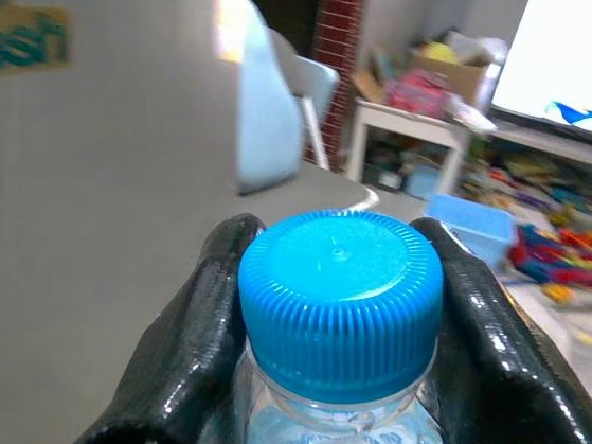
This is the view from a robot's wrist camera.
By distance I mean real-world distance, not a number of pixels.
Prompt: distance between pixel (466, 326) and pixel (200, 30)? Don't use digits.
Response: four hundred seventy-eight millimetres

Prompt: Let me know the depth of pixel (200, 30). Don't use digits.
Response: four hundred sixty-three millimetres

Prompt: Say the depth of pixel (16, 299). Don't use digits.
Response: three hundred eighty-four millimetres

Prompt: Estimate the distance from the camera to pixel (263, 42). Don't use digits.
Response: nine hundred fifty-five millimetres

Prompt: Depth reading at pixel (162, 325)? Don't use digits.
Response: sixty-three millimetres

